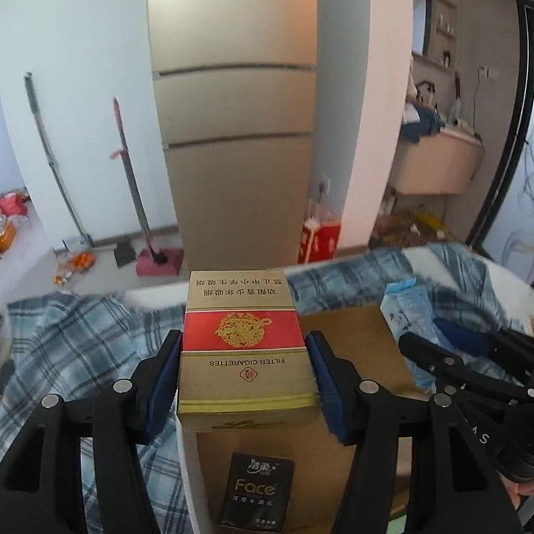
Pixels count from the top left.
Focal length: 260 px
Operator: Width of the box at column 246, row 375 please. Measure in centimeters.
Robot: Around 5.4 cm, I'd say.
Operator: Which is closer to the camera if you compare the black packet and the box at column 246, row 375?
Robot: Closer: the box
